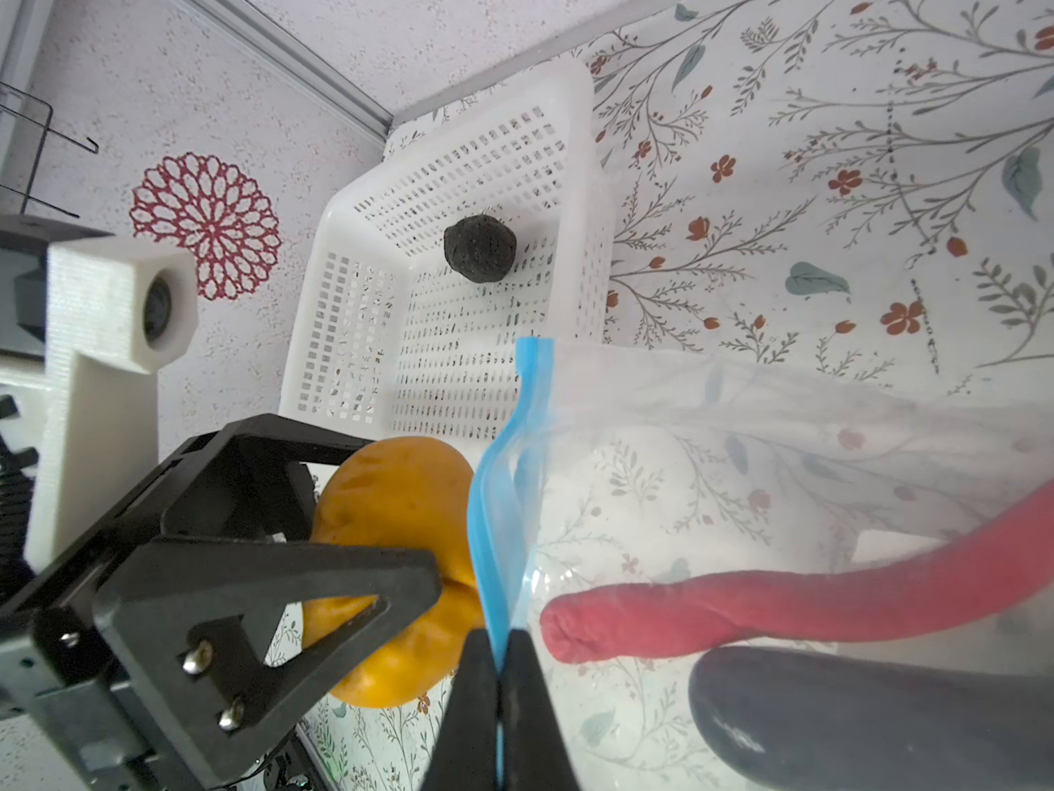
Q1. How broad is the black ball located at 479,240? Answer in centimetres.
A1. About 6.2cm.

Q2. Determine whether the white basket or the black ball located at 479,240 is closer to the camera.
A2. The black ball.

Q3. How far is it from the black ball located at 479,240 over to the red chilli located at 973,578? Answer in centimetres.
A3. About 33.9cm.

